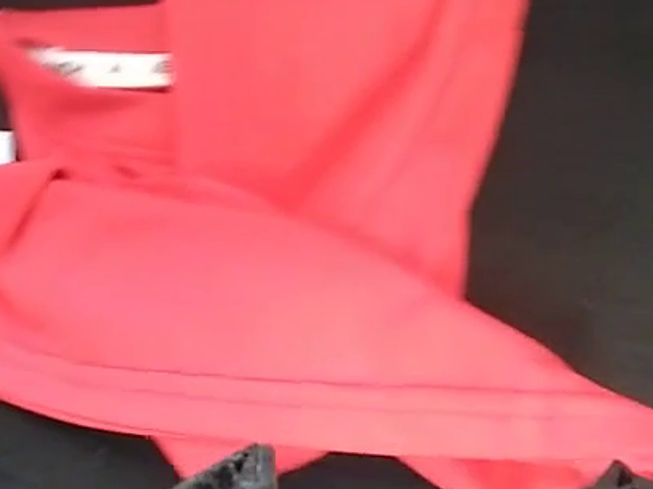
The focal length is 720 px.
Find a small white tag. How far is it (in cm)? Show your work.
Position in the image: (86, 67)
Endpoints: (46, 65), (171, 73)
Apparent size = sqrt((171 - 46)**2 + (73 - 65)**2) = 125 px
Real size ~ 4.5 cm
Depth = focal length * real size / apparent size = 720 * 4.5 / 125 = 25.9 cm
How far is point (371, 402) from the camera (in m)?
0.194
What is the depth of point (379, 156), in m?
0.245
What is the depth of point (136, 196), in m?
0.237
